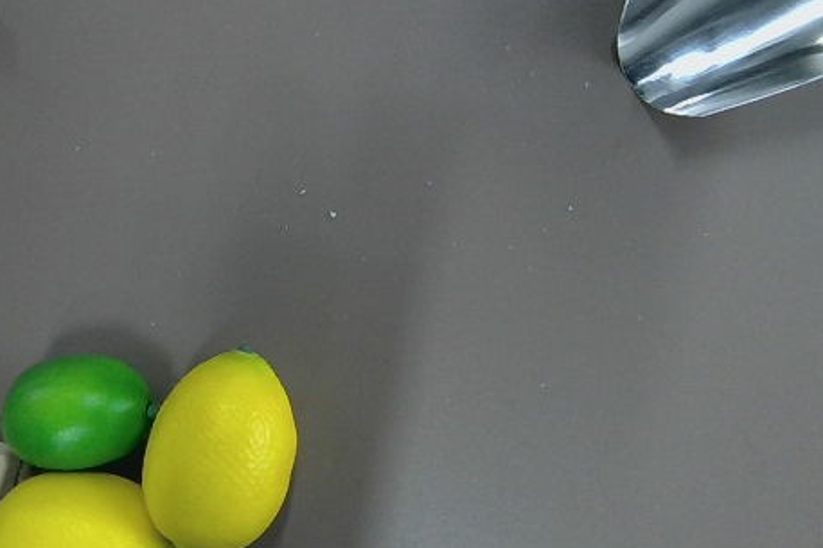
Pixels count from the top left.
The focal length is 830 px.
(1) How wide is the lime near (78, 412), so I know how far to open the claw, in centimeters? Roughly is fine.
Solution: Maybe 7 cm.
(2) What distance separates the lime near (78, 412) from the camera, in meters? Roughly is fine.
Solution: 0.38 m.
